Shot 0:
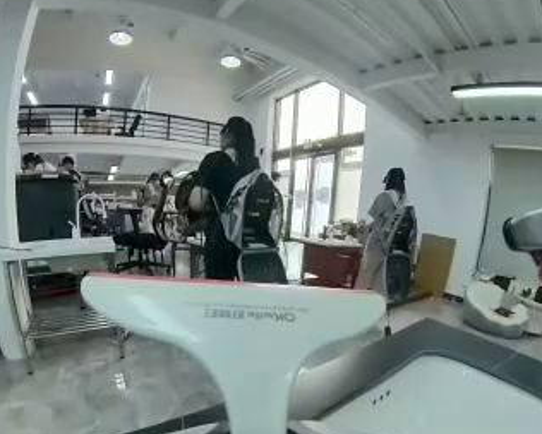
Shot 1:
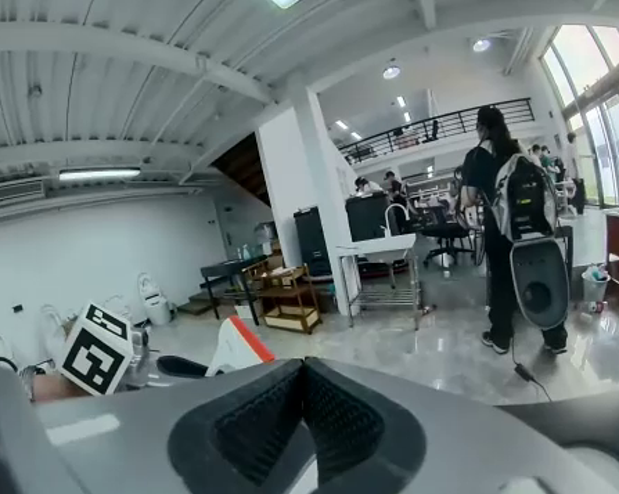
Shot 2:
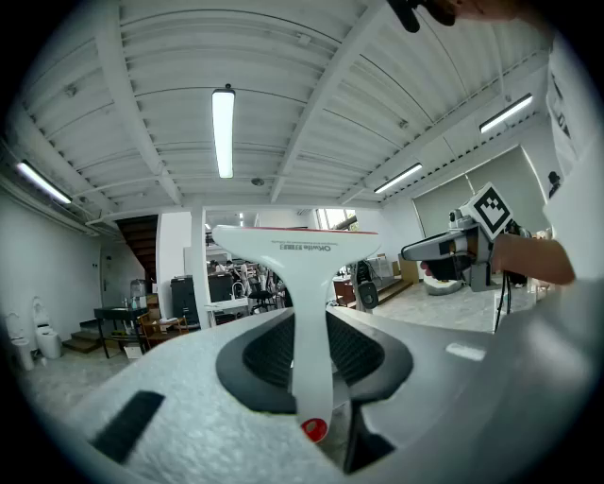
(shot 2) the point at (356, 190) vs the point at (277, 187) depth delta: 0.8 m
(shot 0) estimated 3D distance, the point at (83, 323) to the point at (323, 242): 2.5 m
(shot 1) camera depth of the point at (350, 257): 2.3 m
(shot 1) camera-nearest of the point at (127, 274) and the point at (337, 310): The point at (337, 310)
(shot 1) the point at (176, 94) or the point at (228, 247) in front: The point at (176, 94)
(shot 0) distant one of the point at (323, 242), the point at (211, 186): The point at (323, 242)
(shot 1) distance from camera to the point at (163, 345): 2.4 m
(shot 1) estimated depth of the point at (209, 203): 5.0 m
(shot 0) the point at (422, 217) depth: 4.4 m
